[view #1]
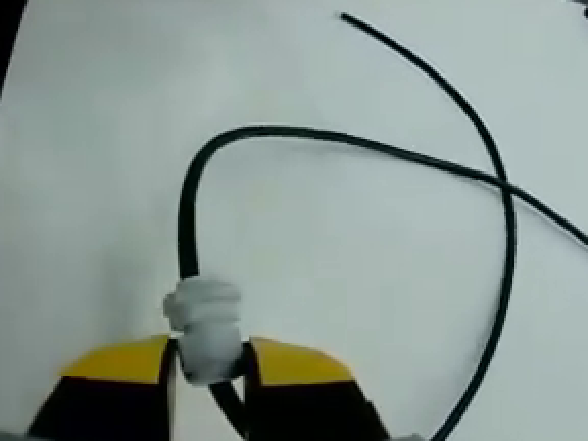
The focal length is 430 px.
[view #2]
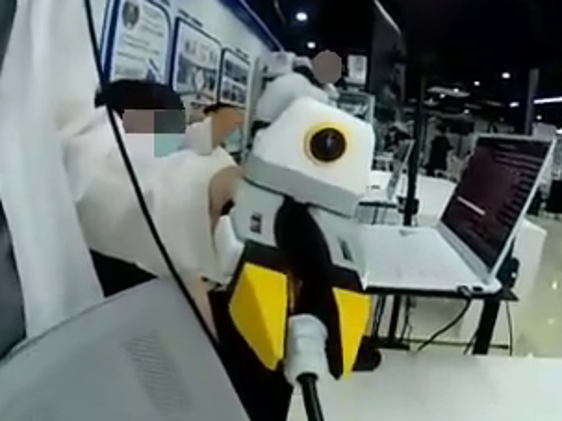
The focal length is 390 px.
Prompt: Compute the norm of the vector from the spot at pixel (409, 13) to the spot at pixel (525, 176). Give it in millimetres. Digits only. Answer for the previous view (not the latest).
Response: 243

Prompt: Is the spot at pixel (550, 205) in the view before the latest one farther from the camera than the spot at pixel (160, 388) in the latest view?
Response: Yes

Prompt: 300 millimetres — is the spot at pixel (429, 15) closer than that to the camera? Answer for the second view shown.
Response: No

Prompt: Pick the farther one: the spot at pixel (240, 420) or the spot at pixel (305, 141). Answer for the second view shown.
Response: spot at pixel (240, 420)

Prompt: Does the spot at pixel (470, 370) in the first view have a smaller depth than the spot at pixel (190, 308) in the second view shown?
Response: Yes

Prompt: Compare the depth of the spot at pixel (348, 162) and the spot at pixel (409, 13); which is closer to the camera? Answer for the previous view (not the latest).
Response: spot at pixel (348, 162)

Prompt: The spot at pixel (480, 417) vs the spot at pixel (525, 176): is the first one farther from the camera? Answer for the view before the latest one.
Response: No

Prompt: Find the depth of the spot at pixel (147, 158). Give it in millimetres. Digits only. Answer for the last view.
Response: 338

